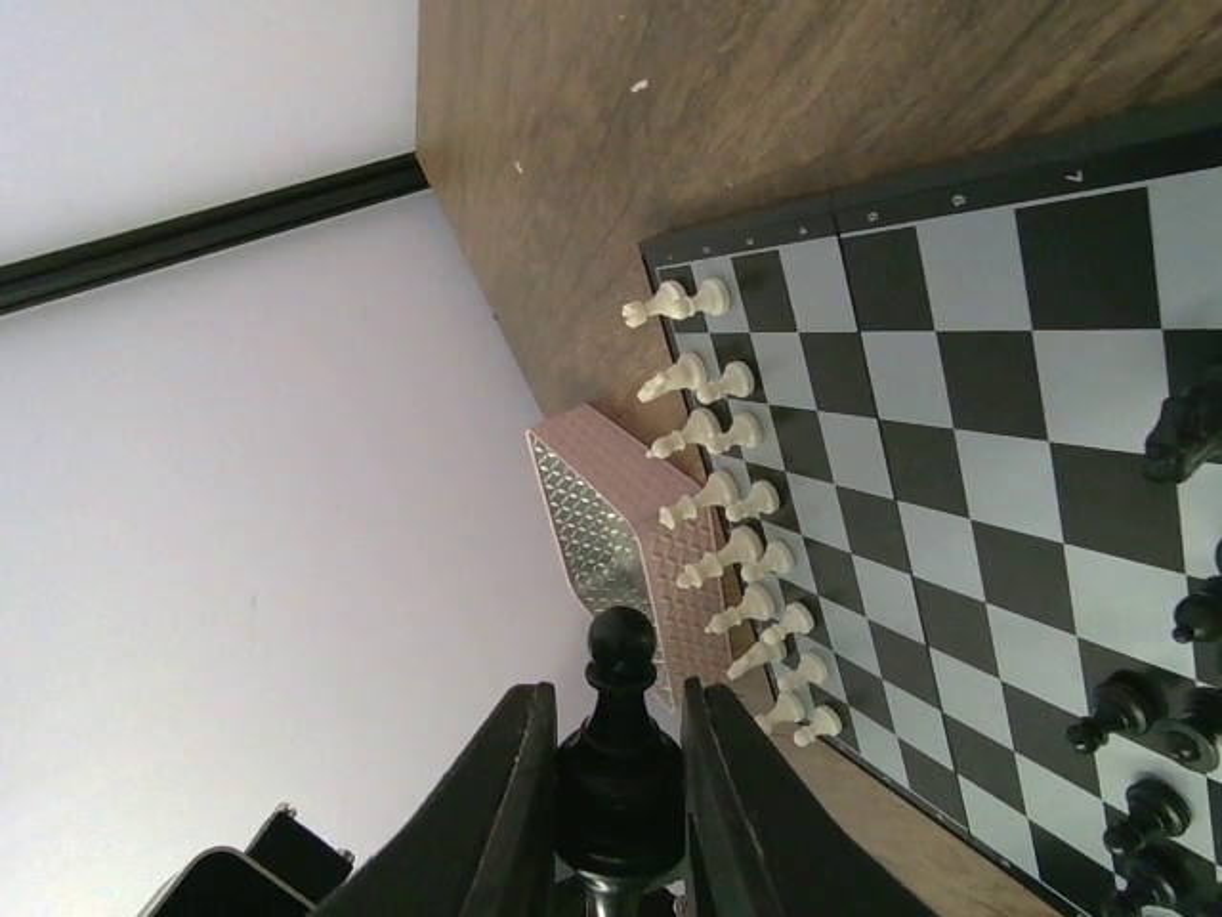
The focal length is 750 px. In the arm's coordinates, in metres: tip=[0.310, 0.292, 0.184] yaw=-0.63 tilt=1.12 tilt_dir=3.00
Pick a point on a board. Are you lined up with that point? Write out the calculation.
Board: pixel (965, 335)
Spot straight below the gripper: (619, 727)
Error right in the image ≈ -0.066 m (measured parallel to the ground, though from here the point appears right of the landing spot)
Error up in the image ≈ -0.046 m (measured parallel to the ground, though from here the point appears above the landing spot)
Image right, in the arm's axes = (cos(yaw), sin(yaw)) = (cos(-0.63), sin(-0.63)) = (0.808, -0.589)
Image up, in the arm's axes = (-sin(yaw), cos(yaw)) = (0.589, 0.808)
Move = error right × image right + error up × image up = -0.066 × (0.808, -0.589) + (-0.046) × (0.589, 0.808) = (-0.080, 0.002) m
New position = tip + move = (0.310, 0.292) + (-0.080, 0.002) = (0.230, 0.294) m
Length of the move = √((-0.080)² + 0.002²) = 0.080 m
Lined up (within 0.02 m)? 0.080 ≥ 0.02, so no
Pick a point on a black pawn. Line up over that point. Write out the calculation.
Black pawn: pixel (1127, 705)
Spot straight below the gripper: (619, 727)
Error right in the image ≈ 0.028 m
Error up in the image ≈ -0.108 m (measured parallel to the ground, though from here the point appears above the landing spot)
Image right, in the arm's axes = (cos(yaw), sin(yaw)) = (cos(-0.63), sin(-0.63)) = (0.808, -0.589)
Image up, in the arm's axes = (-sin(yaw), cos(yaw)) = (0.589, 0.808)
Move = error right × image right + error up × image up = 0.028 × (0.808, -0.589) + (-0.108) × (0.589, 0.808) = (-0.041, -0.104) m
New position = tip + move = (0.310, 0.292) + (-0.041, -0.104) = (0.269, 0.188) m
Length of the move = √((-0.041)² + (-0.104)²) = 0.112 m
Already lined up (within 0.02 m)? 0.112 ≥ 0.02, so no
